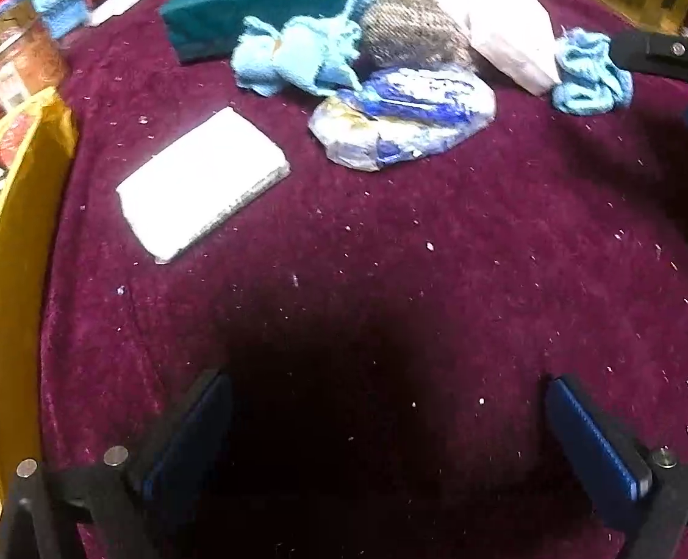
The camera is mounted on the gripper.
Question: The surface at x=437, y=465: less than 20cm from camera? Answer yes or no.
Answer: Yes

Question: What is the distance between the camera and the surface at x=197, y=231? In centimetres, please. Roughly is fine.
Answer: Approximately 14cm.

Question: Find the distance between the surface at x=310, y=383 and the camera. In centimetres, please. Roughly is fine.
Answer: I'd estimate 12cm.

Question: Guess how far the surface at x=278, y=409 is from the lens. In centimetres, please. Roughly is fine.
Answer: The depth is 11cm.

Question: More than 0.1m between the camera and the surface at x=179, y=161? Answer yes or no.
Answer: Yes

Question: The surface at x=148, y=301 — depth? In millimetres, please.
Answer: Approximately 135mm.

